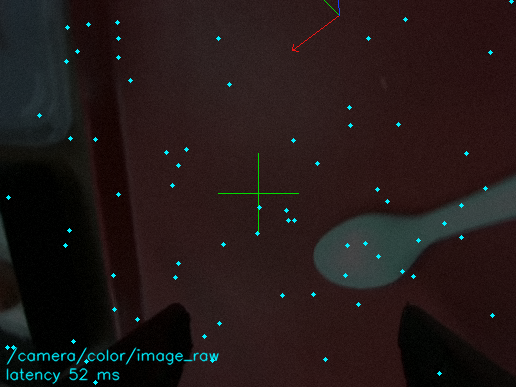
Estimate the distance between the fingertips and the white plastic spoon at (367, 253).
The white plastic spoon at (367, 253) lies roughly 7.4 centimetres from the fingertips.
